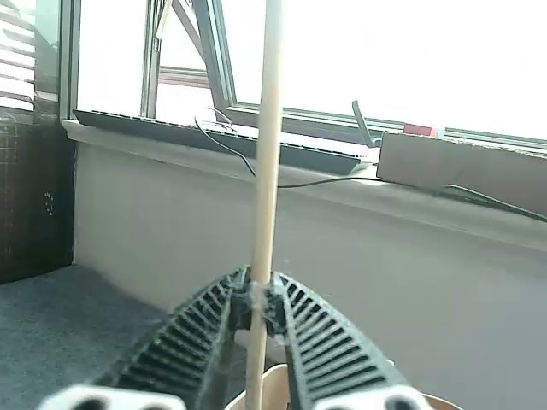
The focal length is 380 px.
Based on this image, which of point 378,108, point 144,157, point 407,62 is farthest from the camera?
point 378,108

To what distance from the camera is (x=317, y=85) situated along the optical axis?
2.706ft

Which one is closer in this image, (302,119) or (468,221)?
(468,221)

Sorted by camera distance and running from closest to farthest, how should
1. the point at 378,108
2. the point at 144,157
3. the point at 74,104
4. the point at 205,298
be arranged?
the point at 205,298, the point at 144,157, the point at 74,104, the point at 378,108

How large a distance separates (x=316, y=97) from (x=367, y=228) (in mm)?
479

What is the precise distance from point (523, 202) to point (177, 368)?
0.346 meters

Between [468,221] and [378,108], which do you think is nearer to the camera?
[468,221]

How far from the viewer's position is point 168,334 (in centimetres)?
9.2

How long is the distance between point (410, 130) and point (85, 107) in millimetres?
551

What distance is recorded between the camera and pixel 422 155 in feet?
1.231

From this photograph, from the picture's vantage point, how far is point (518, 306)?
1.231 feet

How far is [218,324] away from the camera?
0.099 m

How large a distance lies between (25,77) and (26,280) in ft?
1.090

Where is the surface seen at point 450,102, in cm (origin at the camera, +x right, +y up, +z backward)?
(30.4, 18.8, -70.3)

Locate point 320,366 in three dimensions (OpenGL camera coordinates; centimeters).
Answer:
(0.8, -3.6, -8.6)

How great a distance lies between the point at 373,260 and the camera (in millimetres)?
441

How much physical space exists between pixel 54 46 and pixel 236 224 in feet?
1.352

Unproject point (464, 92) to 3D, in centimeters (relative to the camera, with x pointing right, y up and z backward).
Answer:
(32.1, 20.0, -68.6)

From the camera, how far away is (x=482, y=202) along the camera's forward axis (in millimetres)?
357

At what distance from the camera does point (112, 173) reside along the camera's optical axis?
24.99 inches

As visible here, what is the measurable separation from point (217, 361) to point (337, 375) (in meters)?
0.027

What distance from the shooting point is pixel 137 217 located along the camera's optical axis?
0.621m

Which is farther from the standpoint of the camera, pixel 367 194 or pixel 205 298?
pixel 367 194
